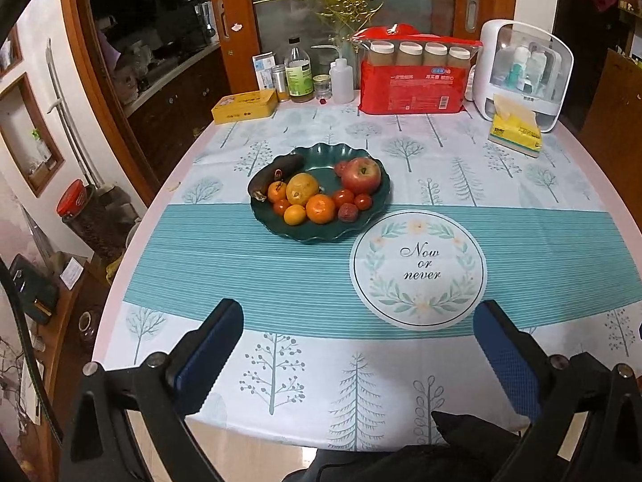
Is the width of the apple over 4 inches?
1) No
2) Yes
1
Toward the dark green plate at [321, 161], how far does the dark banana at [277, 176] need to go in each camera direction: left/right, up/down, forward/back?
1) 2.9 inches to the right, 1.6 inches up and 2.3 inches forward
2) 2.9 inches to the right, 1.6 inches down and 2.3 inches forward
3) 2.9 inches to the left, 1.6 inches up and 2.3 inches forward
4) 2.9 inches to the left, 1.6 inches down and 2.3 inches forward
1
